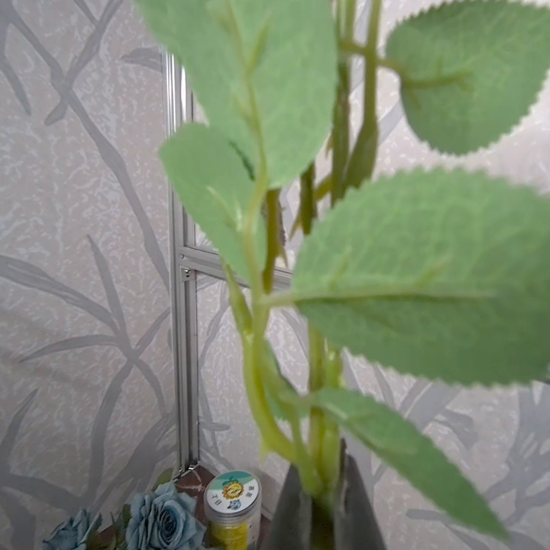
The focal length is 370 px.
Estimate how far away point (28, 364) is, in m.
0.527
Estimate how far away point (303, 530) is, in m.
0.069
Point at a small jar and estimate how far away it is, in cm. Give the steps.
Position in the image: (233, 516)
Edge pixels: (209, 520), (259, 520)
Apparent size = 259 − 209 = 50 px
Real size ≈ 7.2 cm
Depth = focal length × real size / apparent size = 370 × 7.2 / 50 = 53.3 cm
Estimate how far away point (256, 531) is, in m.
0.554
